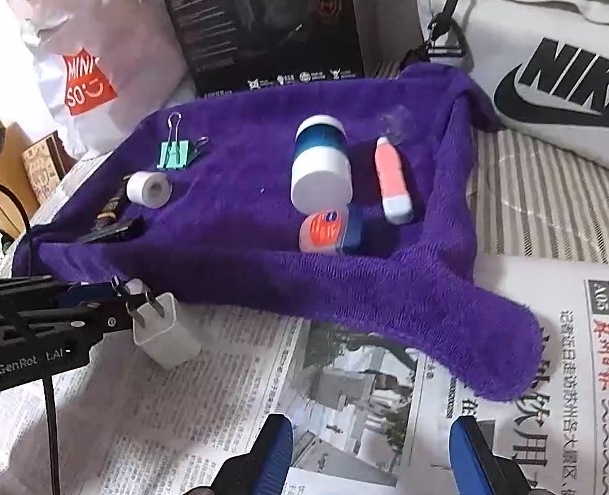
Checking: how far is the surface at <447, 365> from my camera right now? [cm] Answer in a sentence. In camera coordinates, the surface at <447, 365> has a depth of 14.8 cm.
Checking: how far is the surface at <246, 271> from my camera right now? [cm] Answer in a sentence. In camera coordinates, the surface at <246, 271> has a depth of 18.5 cm.
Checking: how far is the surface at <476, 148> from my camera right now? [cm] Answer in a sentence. In camera coordinates, the surface at <476, 148> has a depth of 26.1 cm.
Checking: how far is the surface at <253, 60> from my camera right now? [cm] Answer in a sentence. In camera coordinates, the surface at <253, 60> has a depth of 39.8 cm.
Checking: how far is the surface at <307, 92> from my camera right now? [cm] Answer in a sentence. In camera coordinates, the surface at <307, 92> has a depth of 32.5 cm.
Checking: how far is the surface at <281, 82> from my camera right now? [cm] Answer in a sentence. In camera coordinates, the surface at <281, 82> has a depth of 41.1 cm.
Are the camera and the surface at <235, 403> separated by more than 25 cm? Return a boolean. False
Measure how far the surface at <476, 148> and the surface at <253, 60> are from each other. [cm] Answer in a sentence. Taking depth into account, the surface at <476, 148> and the surface at <253, 60> are 26.9 cm apart.
